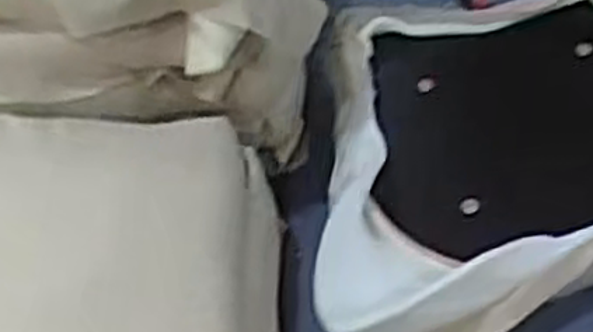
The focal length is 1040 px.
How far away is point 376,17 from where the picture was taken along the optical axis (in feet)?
4.589

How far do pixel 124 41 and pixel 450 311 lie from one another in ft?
1.602

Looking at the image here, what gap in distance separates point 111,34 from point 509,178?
497mm

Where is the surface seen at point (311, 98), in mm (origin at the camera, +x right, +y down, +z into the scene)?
(20, -85, 1321)

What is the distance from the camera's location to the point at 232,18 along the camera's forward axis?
3.864 feet

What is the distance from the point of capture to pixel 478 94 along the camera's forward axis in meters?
1.352

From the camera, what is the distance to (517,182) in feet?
4.058

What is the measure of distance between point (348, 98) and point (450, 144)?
161 mm

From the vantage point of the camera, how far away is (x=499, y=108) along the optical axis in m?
1.314

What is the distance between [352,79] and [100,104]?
1.115 ft

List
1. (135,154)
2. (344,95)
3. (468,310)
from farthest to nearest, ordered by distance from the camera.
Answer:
(344,95)
(135,154)
(468,310)

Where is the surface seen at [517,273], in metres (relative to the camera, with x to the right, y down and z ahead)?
(0.237, 0.115, 1.088)

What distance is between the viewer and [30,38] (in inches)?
48.40

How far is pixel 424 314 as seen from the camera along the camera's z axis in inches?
41.96

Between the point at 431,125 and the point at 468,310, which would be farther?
the point at 431,125

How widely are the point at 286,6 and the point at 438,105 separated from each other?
261mm

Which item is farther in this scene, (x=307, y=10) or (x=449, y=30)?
(x=449, y=30)

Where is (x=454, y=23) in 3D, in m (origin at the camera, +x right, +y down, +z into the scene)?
(0.223, -0.202, 1.460)

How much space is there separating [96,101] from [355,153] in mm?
305

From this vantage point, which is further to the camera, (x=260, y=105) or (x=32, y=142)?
(x=260, y=105)

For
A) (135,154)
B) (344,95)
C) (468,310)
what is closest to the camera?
(468,310)

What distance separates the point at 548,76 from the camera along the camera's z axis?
52.78 inches

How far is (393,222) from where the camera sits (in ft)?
3.938
